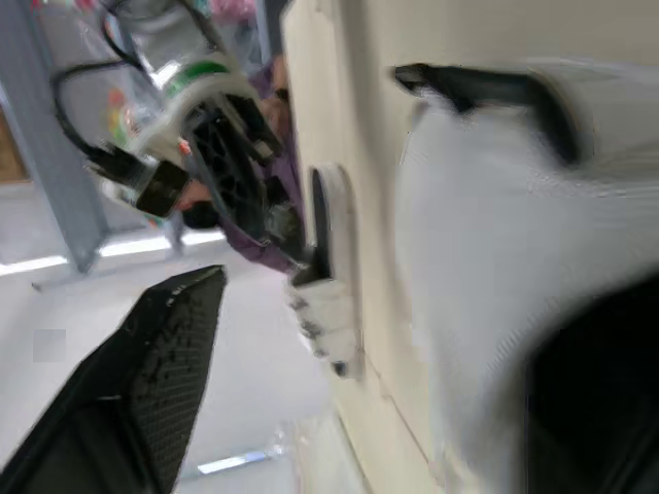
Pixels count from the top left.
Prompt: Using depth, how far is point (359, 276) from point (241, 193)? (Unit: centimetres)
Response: 20.1

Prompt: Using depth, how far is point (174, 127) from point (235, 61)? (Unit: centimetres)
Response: 6.8

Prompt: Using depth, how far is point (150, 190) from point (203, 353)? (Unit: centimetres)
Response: 19.4

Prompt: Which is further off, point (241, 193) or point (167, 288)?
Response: point (241, 193)

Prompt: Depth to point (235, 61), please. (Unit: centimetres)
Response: 27.1

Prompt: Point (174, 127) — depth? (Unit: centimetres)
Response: 24.0

